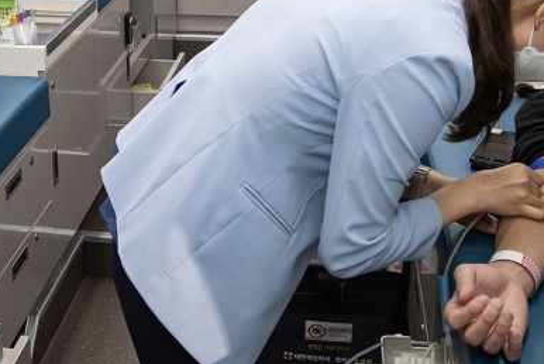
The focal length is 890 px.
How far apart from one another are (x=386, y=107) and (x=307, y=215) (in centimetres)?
30

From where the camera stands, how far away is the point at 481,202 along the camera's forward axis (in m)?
1.54

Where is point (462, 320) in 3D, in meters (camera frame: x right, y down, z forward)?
(0.32, 0.23, 1.50)

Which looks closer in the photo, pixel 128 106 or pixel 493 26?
pixel 493 26

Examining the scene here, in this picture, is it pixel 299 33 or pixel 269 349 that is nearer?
pixel 299 33

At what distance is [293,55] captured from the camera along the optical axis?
1.32 metres

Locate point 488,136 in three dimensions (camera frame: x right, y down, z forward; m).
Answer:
(0.51, -0.11, 2.09)

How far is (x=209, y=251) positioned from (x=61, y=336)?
173cm

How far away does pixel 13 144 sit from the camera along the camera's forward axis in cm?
250

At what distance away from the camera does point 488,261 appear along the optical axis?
5.67 ft

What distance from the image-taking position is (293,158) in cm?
138

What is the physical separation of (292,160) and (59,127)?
1827mm

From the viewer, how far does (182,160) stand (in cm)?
142

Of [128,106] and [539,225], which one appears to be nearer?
[539,225]

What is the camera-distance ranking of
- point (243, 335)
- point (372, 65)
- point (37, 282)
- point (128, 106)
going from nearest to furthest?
point (372, 65)
point (243, 335)
point (37, 282)
point (128, 106)

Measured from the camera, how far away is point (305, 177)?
1.42 metres

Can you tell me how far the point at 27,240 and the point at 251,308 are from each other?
145 cm

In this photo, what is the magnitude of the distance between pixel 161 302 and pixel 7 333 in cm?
128

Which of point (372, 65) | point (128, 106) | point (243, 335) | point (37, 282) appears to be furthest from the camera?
point (128, 106)

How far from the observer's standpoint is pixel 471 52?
133cm

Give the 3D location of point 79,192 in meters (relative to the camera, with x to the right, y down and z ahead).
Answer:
(-0.71, 0.04, 3.30)

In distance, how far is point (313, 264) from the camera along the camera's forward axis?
2.63 meters

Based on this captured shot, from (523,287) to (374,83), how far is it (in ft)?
1.87
